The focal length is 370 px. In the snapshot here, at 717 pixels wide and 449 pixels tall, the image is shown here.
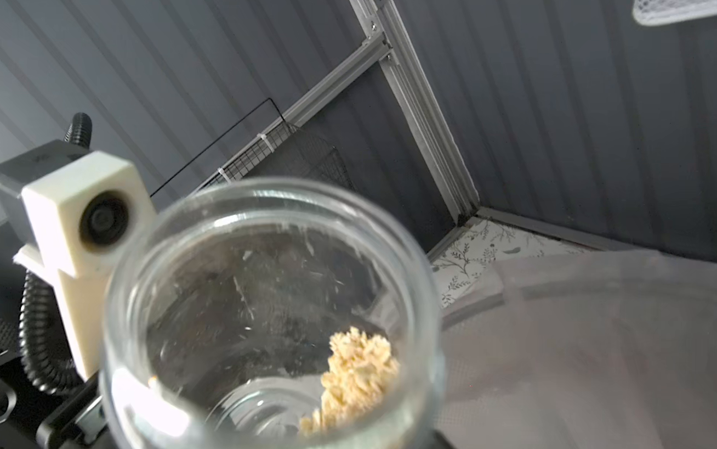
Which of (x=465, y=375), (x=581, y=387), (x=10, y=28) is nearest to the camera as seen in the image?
(x=581, y=387)

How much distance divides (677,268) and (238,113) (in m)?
0.546

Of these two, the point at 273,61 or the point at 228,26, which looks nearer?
the point at 228,26

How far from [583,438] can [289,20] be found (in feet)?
2.002

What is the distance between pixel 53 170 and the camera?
10.1cm

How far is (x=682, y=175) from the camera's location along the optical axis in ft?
1.661

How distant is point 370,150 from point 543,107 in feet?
0.907

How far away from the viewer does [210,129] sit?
572 millimetres

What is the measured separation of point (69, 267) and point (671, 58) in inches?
20.82

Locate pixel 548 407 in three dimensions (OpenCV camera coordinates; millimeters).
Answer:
(133, 126, 303)

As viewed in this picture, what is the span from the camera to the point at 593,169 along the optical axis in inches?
23.10

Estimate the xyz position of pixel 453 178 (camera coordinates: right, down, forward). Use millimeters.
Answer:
(181, -86, 823)

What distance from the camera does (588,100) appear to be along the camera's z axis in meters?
0.522

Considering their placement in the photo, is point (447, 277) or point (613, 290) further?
point (447, 277)

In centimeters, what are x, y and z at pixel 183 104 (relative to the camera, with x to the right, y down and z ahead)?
(-27.7, -17.8, 54.4)

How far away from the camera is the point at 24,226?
0.100 m

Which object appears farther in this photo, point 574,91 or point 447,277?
point 447,277

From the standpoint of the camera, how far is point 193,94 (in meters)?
0.550

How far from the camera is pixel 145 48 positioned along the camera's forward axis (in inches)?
19.85

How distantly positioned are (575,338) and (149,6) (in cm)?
61.4

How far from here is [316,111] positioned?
0.650 m

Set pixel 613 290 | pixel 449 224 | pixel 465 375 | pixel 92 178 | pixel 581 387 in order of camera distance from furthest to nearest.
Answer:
pixel 449 224 → pixel 465 375 → pixel 581 387 → pixel 613 290 → pixel 92 178

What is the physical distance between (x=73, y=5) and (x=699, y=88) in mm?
725
